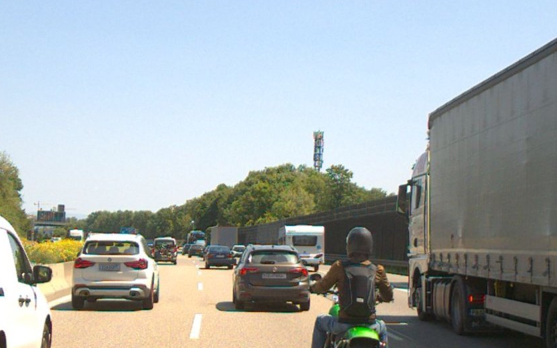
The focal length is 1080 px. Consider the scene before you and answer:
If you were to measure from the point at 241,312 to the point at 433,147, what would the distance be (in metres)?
5.69

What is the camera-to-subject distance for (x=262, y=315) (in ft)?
76.7

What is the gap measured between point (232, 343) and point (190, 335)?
137 cm

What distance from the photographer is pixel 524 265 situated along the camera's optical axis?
49.2 feet

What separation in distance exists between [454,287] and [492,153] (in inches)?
137

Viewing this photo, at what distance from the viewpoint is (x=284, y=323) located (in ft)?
70.4

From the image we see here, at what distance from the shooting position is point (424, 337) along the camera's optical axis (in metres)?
18.7

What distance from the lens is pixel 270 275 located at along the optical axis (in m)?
24.0

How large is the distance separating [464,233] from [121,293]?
310 inches

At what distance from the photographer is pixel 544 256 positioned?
1428 centimetres

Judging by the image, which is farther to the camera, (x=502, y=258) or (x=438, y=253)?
(x=438, y=253)

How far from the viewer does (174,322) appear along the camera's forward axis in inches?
816

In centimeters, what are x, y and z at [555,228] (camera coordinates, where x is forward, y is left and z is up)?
(1385, -344, -66)

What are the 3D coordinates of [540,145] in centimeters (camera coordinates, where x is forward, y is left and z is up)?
(1472, -345, 35)

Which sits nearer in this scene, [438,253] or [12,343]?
[12,343]

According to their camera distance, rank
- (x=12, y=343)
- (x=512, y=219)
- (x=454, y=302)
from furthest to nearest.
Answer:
1. (x=454, y=302)
2. (x=512, y=219)
3. (x=12, y=343)

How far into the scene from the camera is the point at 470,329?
18780mm

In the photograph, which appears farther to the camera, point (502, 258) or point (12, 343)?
point (502, 258)

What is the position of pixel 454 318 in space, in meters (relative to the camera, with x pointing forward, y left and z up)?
(20.01, -3.20, -2.53)

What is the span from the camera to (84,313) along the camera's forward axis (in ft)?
75.8

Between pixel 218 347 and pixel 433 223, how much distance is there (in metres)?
7.07

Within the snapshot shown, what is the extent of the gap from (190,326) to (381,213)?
60075 millimetres

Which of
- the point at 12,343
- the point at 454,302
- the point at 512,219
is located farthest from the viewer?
the point at 454,302
